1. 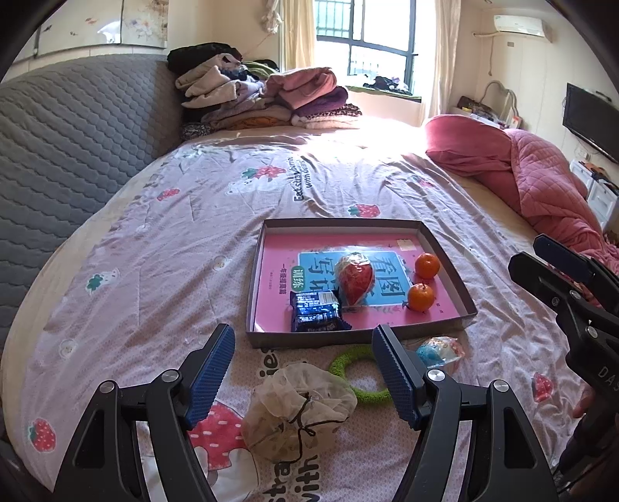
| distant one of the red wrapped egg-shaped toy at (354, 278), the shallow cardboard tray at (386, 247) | shallow cardboard tray |
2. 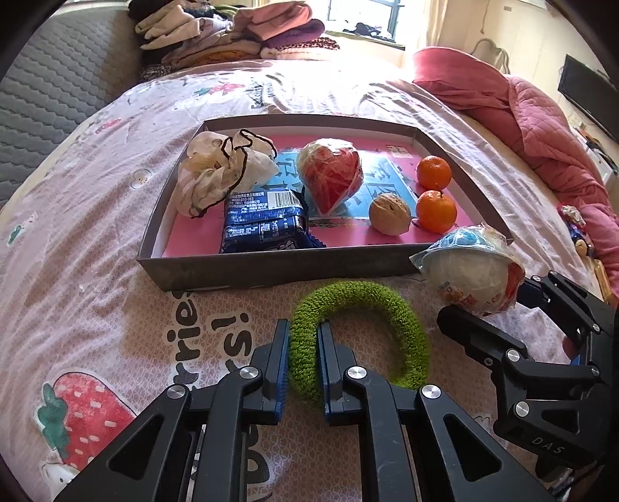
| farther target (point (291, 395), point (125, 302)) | point (125, 302) |
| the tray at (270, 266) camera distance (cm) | 13.3 |
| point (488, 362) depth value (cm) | 8.1 |
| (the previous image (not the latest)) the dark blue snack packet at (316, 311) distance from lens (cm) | 26.7 |
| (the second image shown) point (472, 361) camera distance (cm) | 11.9 |
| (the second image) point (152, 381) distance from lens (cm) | 10.3 |
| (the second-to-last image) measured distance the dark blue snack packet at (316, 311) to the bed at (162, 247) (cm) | 30.3 |
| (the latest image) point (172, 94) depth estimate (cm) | 38.0 |
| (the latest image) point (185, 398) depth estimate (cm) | 6.1 |
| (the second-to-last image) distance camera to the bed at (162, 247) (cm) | 37.5 |
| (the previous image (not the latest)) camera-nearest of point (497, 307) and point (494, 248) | point (497, 307) |
